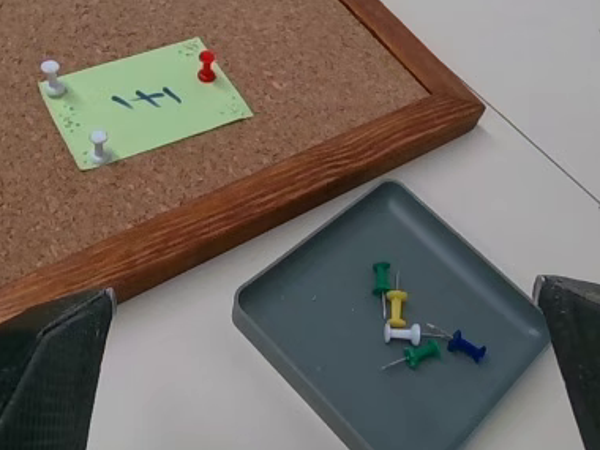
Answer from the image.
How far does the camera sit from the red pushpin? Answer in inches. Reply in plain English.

Depth: 10.3 in.

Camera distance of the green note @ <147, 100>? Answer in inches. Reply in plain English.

Depth: 10.0 in.

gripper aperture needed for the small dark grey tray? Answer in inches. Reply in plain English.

Around 3.5 in, I'd say.

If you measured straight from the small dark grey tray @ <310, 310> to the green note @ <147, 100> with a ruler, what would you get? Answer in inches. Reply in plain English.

It comes to 4.3 in.

